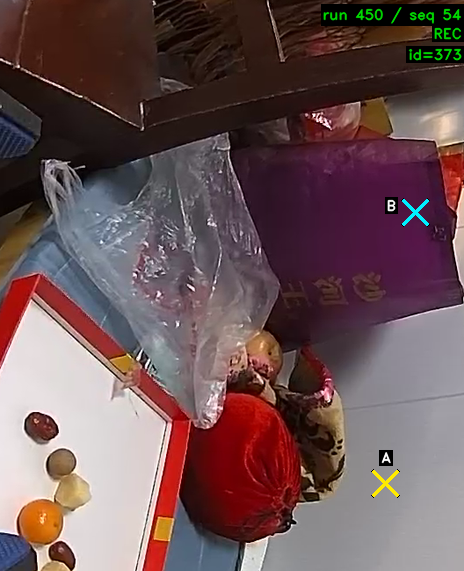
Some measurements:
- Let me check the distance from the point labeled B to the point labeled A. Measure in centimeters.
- 37.8 cm.
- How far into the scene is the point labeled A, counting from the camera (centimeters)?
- 70.6 cm.
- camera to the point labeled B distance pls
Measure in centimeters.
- 59.1 cm.
